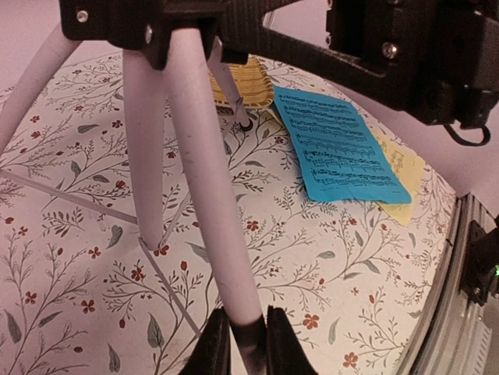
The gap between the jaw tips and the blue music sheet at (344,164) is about 35.4 centimetres.
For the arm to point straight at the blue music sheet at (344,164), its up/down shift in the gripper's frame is 5.7 centimetres down.
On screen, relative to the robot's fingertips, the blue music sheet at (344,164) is higher.
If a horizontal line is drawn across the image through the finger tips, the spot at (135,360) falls below it.
